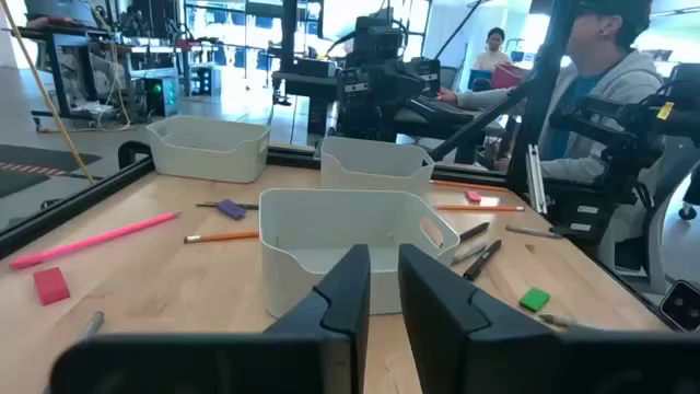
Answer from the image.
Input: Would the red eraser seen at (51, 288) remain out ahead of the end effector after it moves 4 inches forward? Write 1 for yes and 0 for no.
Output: 1
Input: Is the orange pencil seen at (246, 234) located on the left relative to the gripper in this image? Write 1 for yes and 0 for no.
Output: 1
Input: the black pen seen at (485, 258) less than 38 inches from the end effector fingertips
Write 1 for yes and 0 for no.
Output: 1
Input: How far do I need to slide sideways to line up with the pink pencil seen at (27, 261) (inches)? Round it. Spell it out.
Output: Left fourteen inches
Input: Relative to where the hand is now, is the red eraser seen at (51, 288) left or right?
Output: Left
